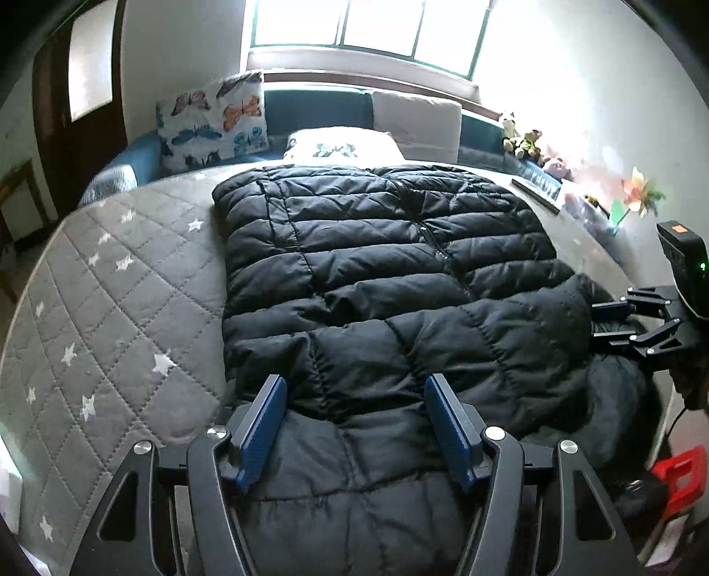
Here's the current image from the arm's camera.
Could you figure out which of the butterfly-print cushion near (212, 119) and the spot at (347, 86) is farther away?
the spot at (347, 86)
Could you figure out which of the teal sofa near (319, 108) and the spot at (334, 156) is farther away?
the teal sofa near (319, 108)
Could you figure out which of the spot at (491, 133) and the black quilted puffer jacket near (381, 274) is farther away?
the spot at (491, 133)
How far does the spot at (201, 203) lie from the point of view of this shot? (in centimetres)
approximately 32.8 centimetres
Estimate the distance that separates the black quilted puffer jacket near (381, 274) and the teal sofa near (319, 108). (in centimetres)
approximately 158.6 centimetres
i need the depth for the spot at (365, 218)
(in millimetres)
approximately 284 millimetres
